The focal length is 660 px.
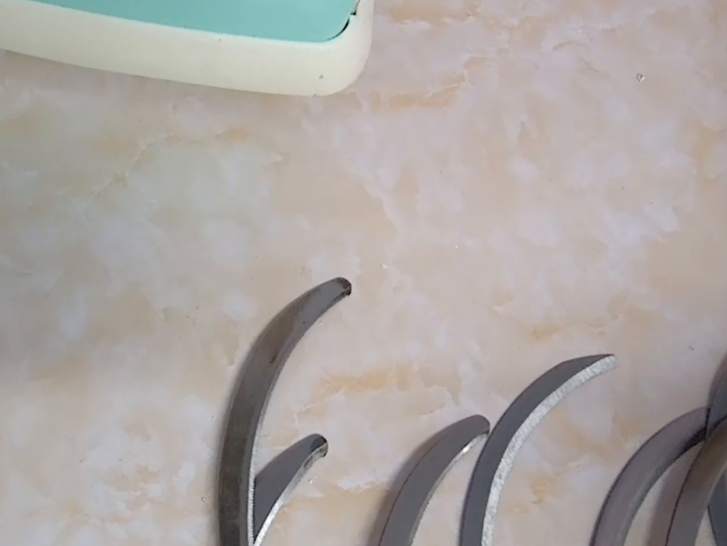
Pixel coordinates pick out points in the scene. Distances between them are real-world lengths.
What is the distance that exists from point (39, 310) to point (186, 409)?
0.079 m

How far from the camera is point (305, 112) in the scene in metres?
0.358

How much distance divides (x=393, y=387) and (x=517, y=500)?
7.6 cm

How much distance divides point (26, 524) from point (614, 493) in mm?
274

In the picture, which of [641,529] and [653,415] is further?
[653,415]

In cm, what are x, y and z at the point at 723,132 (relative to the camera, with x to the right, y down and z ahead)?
(19.7, -7.0, 44.4)

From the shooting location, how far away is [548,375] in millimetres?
352

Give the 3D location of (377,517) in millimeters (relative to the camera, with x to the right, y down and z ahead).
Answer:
(6, 104, 297)

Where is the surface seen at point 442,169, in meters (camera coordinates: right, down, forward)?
(0.037, -0.048, 0.374)

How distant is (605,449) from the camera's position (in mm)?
348

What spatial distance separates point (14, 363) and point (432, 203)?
0.220m

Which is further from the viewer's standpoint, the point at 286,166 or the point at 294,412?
the point at 286,166

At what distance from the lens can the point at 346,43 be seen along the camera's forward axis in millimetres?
337

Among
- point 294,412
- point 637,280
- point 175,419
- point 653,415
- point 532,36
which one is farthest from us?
point 532,36

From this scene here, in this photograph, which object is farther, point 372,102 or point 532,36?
point 532,36

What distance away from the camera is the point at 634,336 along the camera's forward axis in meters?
0.377

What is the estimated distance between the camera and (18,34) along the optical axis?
294 millimetres

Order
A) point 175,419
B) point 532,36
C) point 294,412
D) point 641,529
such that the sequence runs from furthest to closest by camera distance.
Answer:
point 532,36, point 641,529, point 294,412, point 175,419

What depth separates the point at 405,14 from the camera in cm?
40.0

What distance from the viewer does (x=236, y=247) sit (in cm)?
31.9

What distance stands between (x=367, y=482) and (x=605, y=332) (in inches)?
5.86

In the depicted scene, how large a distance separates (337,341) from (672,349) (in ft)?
0.584

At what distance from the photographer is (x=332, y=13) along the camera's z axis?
314 millimetres
